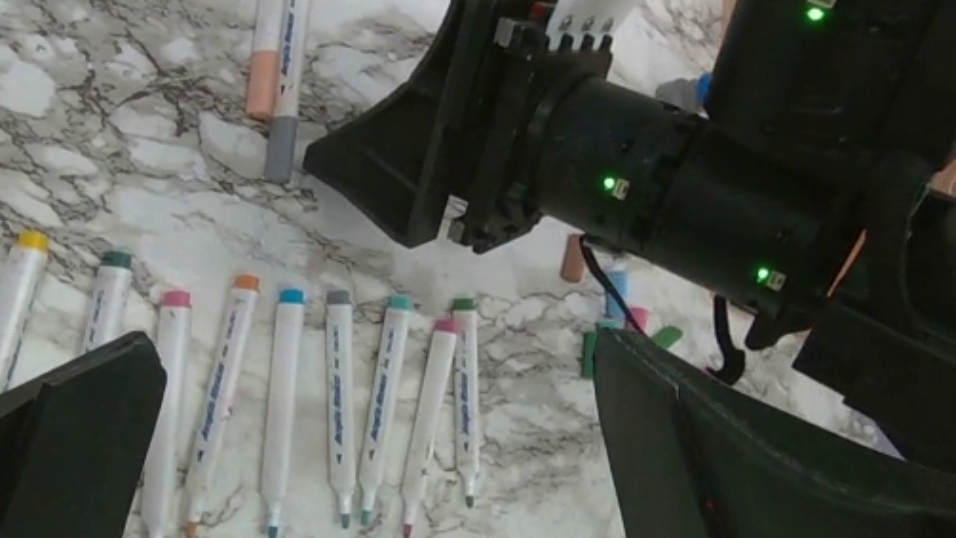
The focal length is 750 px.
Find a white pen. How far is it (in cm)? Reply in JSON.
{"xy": [242, 299], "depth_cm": 32.8}
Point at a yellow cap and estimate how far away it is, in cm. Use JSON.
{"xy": [31, 238], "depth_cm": 27.6}
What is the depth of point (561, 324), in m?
0.467
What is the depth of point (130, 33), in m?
0.316
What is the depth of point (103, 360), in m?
0.122
